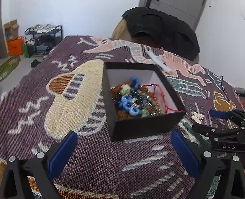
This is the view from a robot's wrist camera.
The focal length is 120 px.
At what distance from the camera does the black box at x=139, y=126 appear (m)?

Approx. 0.142 m

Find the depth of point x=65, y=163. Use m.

Approx. 0.080 m

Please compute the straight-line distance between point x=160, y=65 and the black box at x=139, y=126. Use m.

Approx. 0.258 m

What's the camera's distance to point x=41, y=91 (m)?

Approx. 0.192 m

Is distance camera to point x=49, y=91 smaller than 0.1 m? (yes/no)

No

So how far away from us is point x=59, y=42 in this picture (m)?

Approx. 1.426 m

